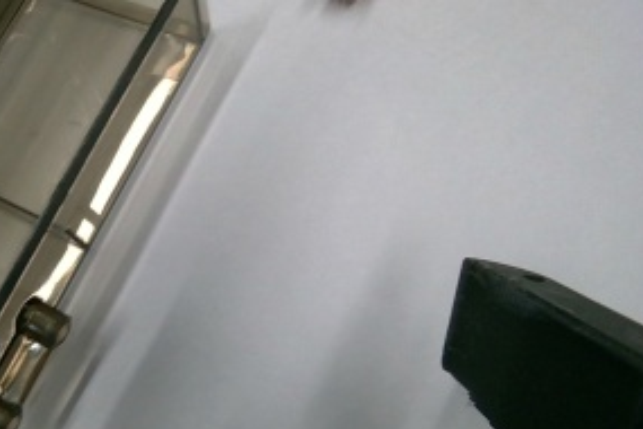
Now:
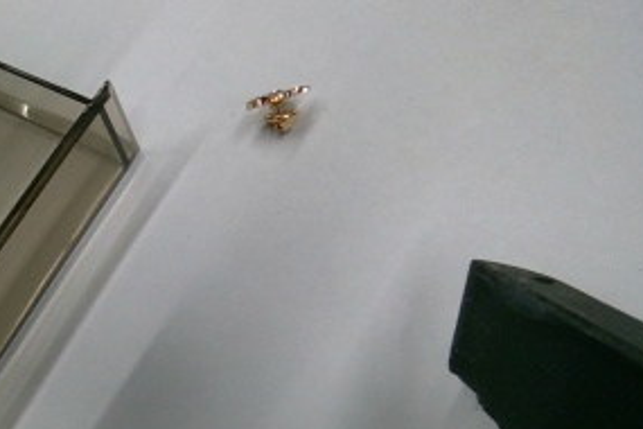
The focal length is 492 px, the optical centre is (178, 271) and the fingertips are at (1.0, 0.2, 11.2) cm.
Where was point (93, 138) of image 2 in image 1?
[172, 24]
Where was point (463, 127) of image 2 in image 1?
out of view
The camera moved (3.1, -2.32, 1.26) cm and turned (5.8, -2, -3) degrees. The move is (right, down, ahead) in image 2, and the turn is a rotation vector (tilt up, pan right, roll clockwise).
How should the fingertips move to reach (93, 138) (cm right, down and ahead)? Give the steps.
Match in image 1: (172, 24)
Lens distortion: small
Corrected for the turn = (172, 24) rotated by (-5.8, 2, 3) degrees = (200, 84)
Shift in x = 200 − 93 = 107 px
Pixels from centre = 200 − 178 = 22 px
Depth = (focal length × move right − pixels from centre × move ahead) / shift = (492 × 3.1 − 22 × 1.26) / 107 = (1525.2 − 27.72) / 107 = 1497.48 / 107 = 14.0 cm
Right of the camera = (x − centre x) × depth / focal length = (93 − 178) × 14.0 / 492 = -2.4 cm
Down from the camera = (y − centre y) × depth / focal length = (138 − 271) × 14.0 / 492 = -3.8 cm
Offset = (right, down, depth) − fingertips = (-2.4, -3.8, 14.0) − (1.0, 0.2, 11.2) = (-3.4, -4.0, 2.8) cm
Would the fingertips close on that exact spot? no
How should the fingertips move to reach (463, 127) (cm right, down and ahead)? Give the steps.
Match in image 1: out of view, so can't triangulate
Depth by eye ≈ 13.1 cm
Right of the camera = (x − centre x) × depth / focal length = (463 − 178) × 13.1 / 492 = 7.6 cm
Down from the camera = (y − centre y) × depth / focal length = (127 − 271) × 13.1 / 492 = -3.8 cm
Offset = (right, down, depth) − fingertips = (7.6, -3.8, 13.1) − (1.0, 0.2, 11.2) = (6.6, -4.0, 1.9) cm
Would the fingertips close on that exact spot? no
